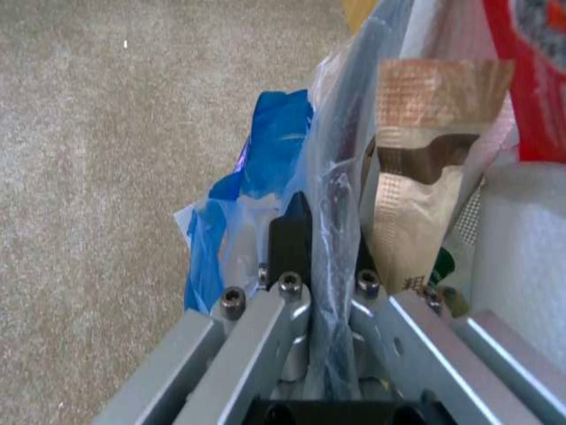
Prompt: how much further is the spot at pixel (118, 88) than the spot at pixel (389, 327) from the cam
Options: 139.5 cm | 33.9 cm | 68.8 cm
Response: 33.9 cm

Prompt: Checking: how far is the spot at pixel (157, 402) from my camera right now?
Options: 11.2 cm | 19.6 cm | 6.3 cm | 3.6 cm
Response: 6.3 cm

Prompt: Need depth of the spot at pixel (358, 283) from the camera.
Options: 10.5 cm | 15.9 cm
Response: 10.5 cm

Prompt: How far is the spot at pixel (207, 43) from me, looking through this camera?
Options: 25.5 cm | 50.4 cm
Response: 50.4 cm

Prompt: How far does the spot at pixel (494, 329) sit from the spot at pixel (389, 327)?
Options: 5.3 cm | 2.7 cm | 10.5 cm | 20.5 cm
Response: 2.7 cm

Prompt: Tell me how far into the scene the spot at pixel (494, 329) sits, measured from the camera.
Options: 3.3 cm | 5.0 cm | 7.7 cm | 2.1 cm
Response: 7.7 cm

